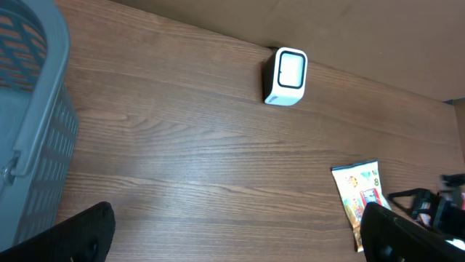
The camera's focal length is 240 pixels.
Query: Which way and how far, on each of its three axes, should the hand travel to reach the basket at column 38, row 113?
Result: Left by 16.2 centimetres, up by 0.1 centimetres and forward by 11.0 centimetres
